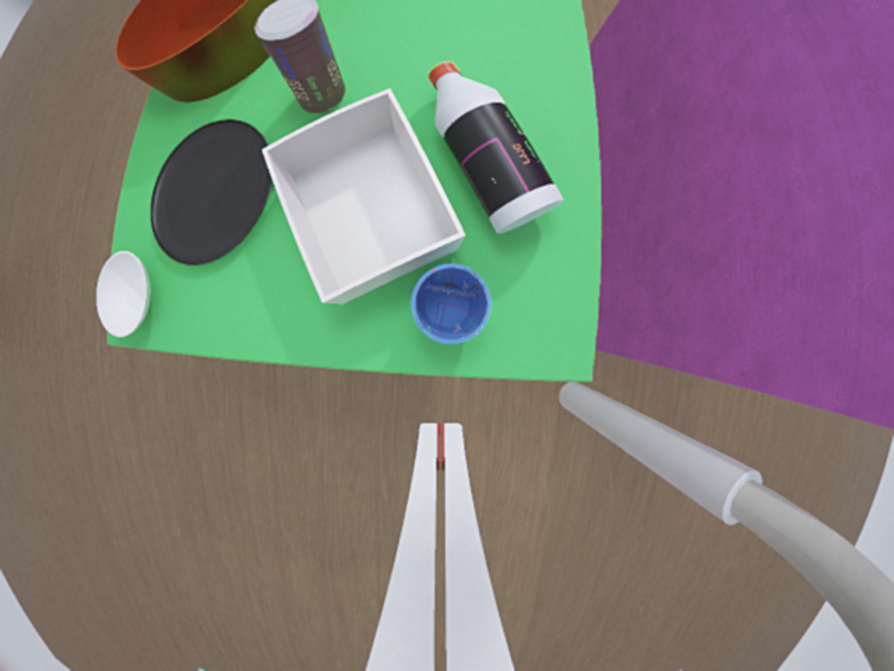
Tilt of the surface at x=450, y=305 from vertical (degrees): 90 degrees
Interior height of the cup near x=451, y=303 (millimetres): 58 mm
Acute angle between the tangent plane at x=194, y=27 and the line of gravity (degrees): 89 degrees
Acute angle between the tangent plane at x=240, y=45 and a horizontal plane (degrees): 86 degrees
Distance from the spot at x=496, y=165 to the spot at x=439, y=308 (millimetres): 138 mm
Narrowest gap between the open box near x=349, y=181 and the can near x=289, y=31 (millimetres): 50 mm
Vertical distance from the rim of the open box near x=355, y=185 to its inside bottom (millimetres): 67 mm
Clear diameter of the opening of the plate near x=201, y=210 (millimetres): 164 mm
